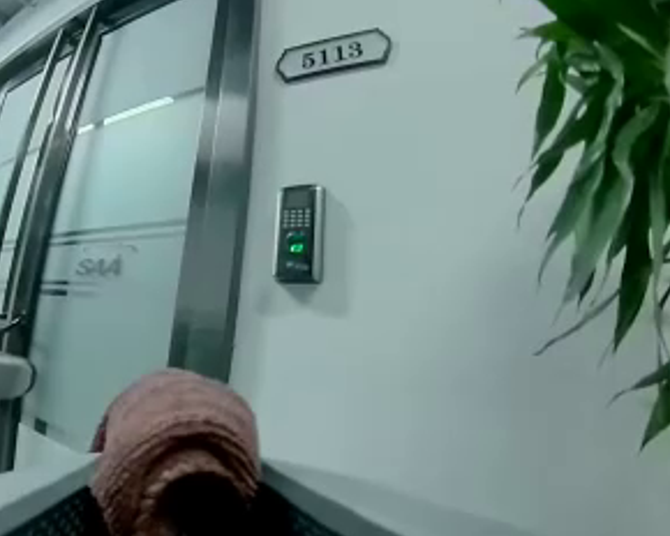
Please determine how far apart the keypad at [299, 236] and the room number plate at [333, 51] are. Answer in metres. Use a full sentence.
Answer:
A string stretched from the keypad at [299, 236] to the room number plate at [333, 51] would measure 0.469 metres.
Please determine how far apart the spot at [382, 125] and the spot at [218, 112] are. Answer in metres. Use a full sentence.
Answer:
A string stretched from the spot at [382, 125] to the spot at [218, 112] would measure 0.370 metres.
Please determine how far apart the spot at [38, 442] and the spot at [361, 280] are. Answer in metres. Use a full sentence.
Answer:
A string stretched from the spot at [38, 442] to the spot at [361, 280] would measure 1.015 metres.
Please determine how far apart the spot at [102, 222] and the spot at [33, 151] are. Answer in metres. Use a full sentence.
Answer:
A string stretched from the spot at [102, 222] to the spot at [33, 151] would measure 0.575 metres.
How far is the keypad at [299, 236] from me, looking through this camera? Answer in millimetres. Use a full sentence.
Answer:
From where the picture was taken, the keypad at [299, 236] is about 645 millimetres away.
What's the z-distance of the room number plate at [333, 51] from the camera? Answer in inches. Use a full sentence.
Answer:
The room number plate at [333, 51] has a depth from the camera of 30.7 inches.
